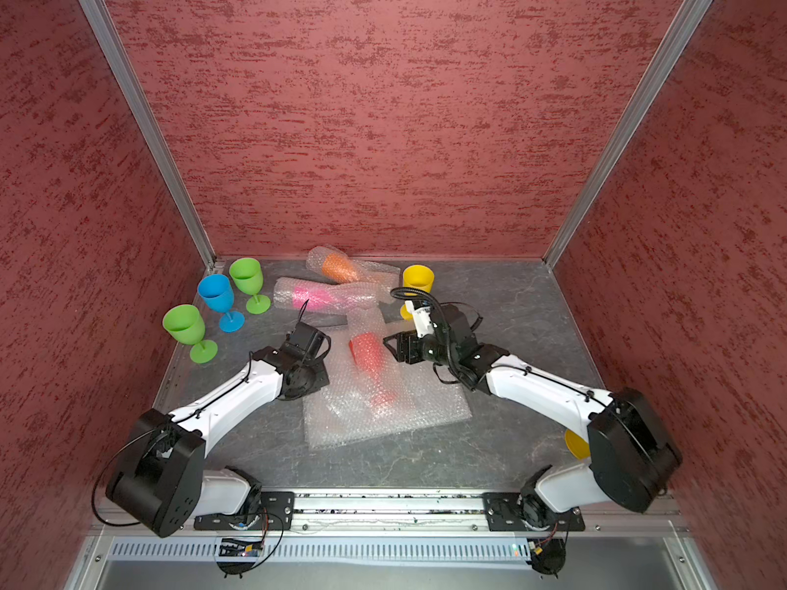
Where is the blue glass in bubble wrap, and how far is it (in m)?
(213, 288), 0.994 m
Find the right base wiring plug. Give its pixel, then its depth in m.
(545, 553), 0.722 m
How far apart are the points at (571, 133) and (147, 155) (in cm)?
110.4
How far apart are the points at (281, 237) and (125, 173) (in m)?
0.470
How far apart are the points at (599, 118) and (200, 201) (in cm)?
112.2
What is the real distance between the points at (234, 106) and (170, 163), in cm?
25.6
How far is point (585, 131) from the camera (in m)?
0.918
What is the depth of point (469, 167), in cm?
98.4
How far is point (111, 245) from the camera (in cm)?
78.9
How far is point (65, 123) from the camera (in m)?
0.666
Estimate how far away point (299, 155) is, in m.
0.956
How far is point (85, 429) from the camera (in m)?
0.718
